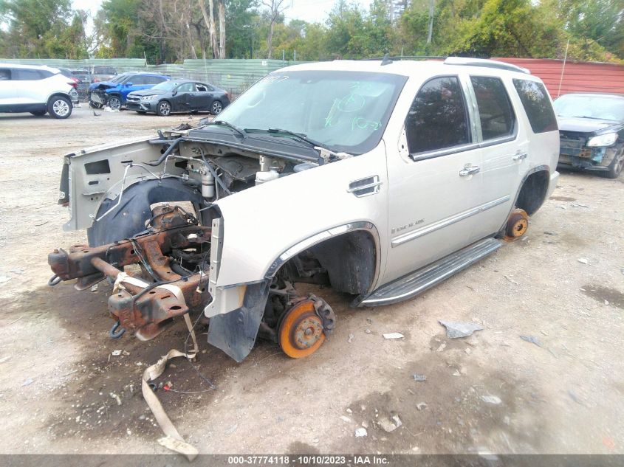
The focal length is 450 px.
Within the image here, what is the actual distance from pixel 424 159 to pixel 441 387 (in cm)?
157

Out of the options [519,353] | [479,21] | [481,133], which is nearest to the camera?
[519,353]

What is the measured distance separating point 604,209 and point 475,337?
4950mm

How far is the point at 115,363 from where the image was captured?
300 cm

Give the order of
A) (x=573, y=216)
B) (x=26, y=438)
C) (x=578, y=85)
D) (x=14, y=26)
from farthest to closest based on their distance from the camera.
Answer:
1. (x=14, y=26)
2. (x=578, y=85)
3. (x=573, y=216)
4. (x=26, y=438)

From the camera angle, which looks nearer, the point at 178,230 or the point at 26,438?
the point at 26,438

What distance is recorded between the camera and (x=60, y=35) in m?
45.7

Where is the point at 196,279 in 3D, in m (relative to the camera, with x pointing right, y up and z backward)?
(-0.69, -0.28, -2.67)

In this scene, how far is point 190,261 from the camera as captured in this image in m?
3.48

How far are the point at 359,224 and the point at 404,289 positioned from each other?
3.01ft

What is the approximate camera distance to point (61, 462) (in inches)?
88.0

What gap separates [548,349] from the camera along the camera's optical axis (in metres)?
3.30

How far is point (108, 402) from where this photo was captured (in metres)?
2.64

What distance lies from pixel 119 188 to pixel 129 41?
46690 mm

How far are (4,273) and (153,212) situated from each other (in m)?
1.91

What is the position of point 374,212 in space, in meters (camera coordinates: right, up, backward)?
(0.41, 0.14, -2.94)

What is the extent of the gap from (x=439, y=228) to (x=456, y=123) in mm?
866

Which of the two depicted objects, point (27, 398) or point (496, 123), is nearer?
point (27, 398)

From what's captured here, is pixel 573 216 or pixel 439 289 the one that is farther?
pixel 573 216

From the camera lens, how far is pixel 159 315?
2.38 m

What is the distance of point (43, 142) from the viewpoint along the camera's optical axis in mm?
11258

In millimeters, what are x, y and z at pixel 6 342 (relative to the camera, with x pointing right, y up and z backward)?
(-2182, -780, -3203)

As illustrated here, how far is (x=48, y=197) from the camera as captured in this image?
6.60m
